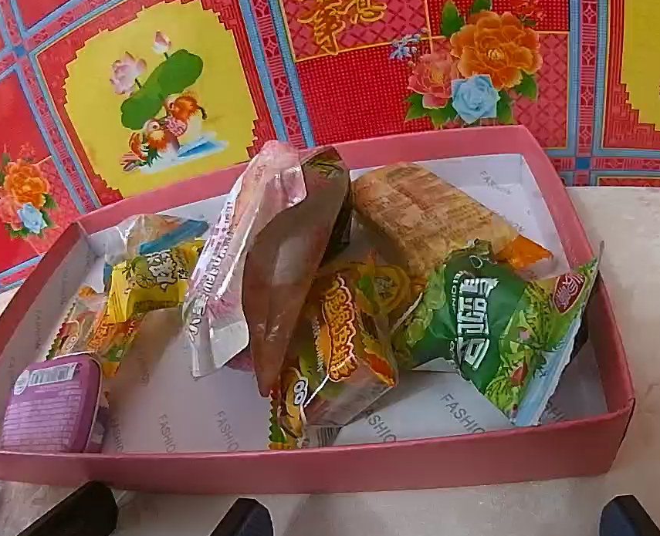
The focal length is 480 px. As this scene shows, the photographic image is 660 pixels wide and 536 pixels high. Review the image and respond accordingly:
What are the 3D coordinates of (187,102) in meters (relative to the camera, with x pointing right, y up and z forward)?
(-0.080, 0.092, 0.241)

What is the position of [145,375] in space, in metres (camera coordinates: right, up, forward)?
(-0.081, -0.041, 0.191)

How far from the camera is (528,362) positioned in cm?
10.2

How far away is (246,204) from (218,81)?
0.437 feet

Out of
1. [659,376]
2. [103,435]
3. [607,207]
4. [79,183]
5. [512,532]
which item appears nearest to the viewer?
[512,532]

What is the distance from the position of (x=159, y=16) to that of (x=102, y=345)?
6.35 inches

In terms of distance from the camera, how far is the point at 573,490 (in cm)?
10.5

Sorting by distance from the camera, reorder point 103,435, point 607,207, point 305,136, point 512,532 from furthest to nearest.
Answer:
1. point 305,136
2. point 607,207
3. point 103,435
4. point 512,532

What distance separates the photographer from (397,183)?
210 millimetres

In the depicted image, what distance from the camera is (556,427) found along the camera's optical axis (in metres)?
0.090

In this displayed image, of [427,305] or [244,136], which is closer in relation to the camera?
[427,305]

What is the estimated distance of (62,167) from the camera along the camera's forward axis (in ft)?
0.889

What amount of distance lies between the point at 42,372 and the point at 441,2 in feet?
0.772

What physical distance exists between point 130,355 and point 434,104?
18.5cm

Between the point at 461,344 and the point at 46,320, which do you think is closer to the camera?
the point at 461,344

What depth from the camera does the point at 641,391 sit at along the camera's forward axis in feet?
0.401

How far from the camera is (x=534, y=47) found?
0.640 feet

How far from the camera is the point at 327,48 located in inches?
8.48

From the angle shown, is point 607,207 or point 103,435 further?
point 607,207

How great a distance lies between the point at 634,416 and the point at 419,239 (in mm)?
99

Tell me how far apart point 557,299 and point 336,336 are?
2.33 inches

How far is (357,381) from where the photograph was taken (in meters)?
0.120

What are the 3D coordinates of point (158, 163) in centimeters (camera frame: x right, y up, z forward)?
(-10.3, 6.5, 26.6)
